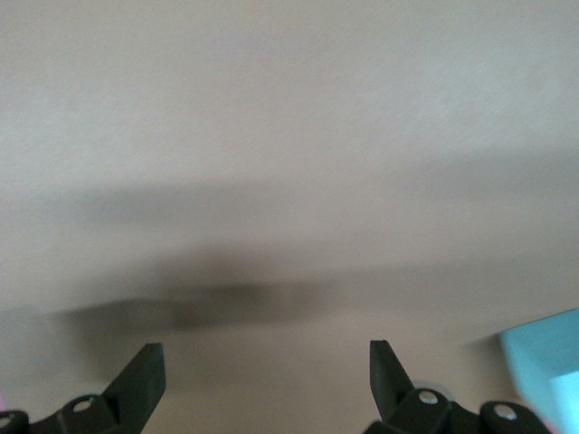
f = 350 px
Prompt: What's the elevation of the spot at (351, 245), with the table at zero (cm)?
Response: 0.0

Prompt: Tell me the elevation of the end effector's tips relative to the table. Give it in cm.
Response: 11.1

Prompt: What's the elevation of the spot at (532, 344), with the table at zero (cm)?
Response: 2.1

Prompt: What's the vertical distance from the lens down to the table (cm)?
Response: 26.0

